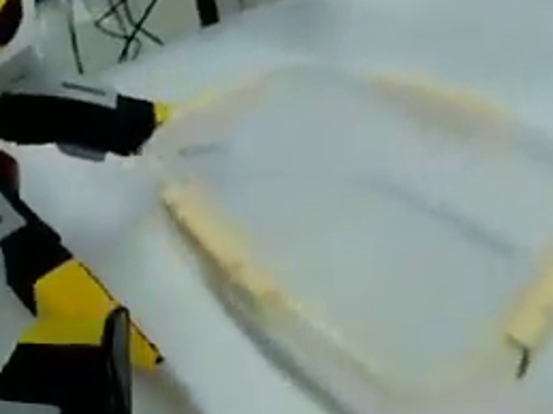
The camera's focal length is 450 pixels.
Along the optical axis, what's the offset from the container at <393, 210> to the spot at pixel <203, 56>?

By about 264 mm.

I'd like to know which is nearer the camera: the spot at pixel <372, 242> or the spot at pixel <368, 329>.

The spot at pixel <368, 329> is closer.

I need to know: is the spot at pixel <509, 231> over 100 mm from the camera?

Yes.

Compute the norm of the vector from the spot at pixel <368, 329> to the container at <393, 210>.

Around 77 mm.

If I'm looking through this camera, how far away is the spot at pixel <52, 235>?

Close to 161 mm.

